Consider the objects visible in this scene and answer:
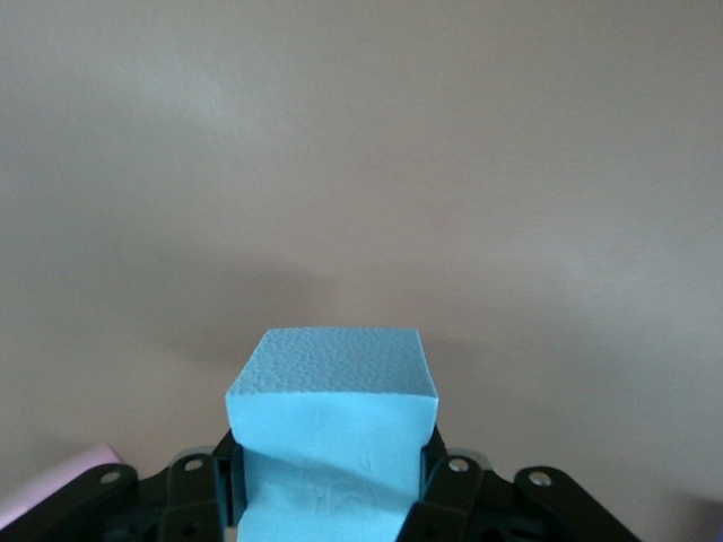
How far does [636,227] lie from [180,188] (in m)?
0.268

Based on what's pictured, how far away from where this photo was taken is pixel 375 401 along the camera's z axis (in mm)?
119

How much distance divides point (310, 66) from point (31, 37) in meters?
0.160

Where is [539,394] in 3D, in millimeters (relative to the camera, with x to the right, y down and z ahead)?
(108, 74, 270)

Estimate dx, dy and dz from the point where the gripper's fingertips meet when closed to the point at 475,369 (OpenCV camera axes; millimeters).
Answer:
(78, -4, 104)

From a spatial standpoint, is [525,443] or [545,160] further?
[525,443]

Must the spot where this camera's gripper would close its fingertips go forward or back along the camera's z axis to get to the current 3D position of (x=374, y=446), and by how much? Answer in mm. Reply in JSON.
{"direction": "back", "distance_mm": 43}

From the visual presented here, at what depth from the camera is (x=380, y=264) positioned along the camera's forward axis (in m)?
0.261

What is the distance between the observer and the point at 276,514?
0.127 m

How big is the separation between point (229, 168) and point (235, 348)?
0.109 meters

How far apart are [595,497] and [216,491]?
270mm

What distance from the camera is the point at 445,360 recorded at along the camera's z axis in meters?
0.268

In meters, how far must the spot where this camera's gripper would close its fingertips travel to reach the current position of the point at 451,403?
0.127

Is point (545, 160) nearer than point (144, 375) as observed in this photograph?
Yes

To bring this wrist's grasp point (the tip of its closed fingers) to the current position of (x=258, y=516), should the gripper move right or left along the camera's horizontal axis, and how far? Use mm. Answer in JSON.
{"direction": "left", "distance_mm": 21}

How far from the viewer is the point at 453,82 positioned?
9.61 inches

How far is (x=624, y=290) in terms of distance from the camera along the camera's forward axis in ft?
0.848

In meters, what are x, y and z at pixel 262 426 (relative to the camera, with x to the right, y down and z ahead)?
(-0.028, 0.042, 0.121)

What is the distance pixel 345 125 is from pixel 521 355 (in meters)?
0.172

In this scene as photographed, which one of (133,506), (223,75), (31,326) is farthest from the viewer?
(31,326)

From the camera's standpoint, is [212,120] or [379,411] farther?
[212,120]

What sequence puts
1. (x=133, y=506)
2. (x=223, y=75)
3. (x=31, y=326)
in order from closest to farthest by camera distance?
1. (x=133, y=506)
2. (x=223, y=75)
3. (x=31, y=326)

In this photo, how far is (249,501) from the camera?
0.417 feet

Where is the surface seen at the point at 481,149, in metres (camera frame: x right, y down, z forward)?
(0.067, -0.072, 0.249)

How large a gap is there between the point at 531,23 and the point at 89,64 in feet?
0.821

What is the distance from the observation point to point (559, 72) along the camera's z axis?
0.241 meters

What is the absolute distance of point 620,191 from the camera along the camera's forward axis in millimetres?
250
